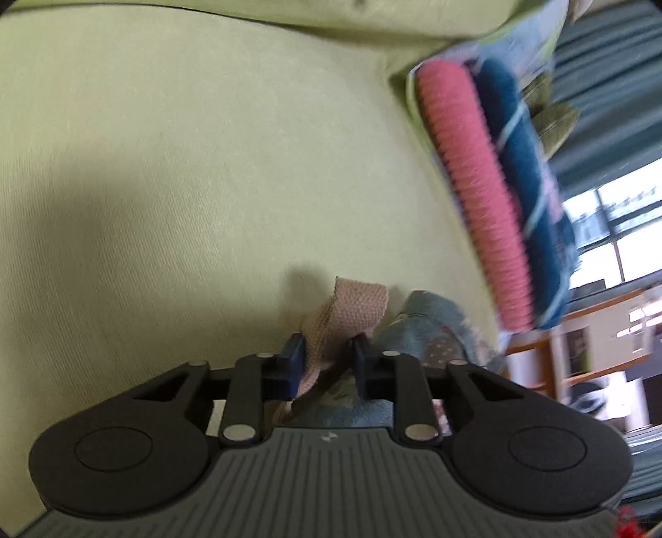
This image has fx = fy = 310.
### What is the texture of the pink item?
It has a bumpy, ribbed texture.

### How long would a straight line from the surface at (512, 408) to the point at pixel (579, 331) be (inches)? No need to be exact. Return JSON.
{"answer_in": 67}

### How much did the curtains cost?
Can't tell from the photo.

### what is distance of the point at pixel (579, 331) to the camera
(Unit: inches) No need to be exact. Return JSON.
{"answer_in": 48}

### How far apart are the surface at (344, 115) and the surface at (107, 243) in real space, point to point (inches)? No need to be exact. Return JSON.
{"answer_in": 11}

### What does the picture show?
A black gripper is holding a piece of fabric with a pinkish strap over a pale green surface, with pink and blue textiles, curtains and a window in the background.

